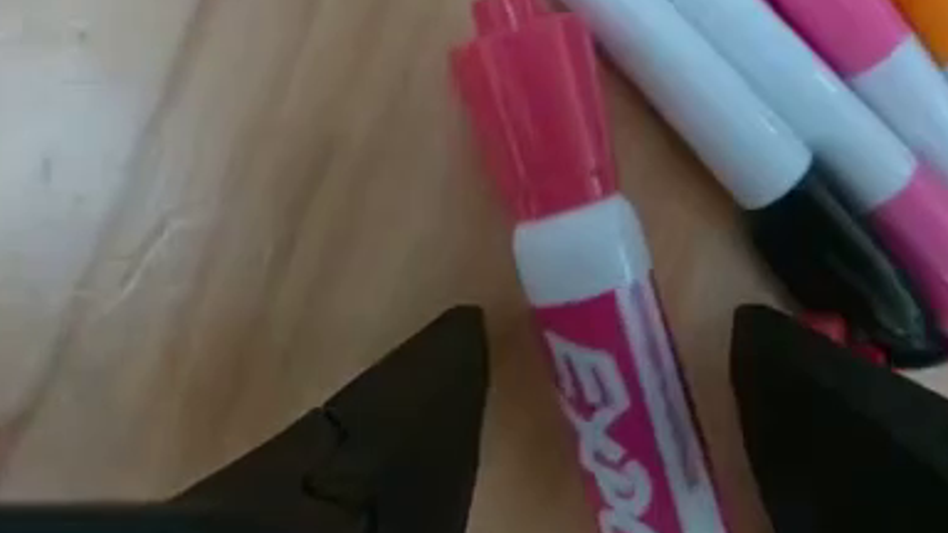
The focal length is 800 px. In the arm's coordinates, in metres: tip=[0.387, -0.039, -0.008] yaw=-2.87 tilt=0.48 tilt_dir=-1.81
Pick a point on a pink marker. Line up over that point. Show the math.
Pink marker: at (586, 349)
Where the gripper would land: (614, 346)
Gap right in the image: about -0.008 m
Gap up in the image: about 0.001 m
Image right, in the arm's axes = (cos(yaw), sin(yaw)) = (cos(-2.87), sin(-2.87)) = (-0.963, -0.268)
Image up, in the arm's axes = (-sin(yaw), cos(yaw)) = (0.268, -0.963)
Move = gap right * image right + gap up * image up = -0.008 * (-0.963, -0.268) + 0.001 * (0.268, -0.963) = (0.008, 0.001) m
New position = tip + move = (0.387, -0.039) + (0.008, 0.001) = (0.395, -0.038) m
Length of the move = sqrt(0.008^2 + 0.001^2) = 0.008 m
Lined up to begin with (within 0.02 m)? 0.008 < 0.02, so yes
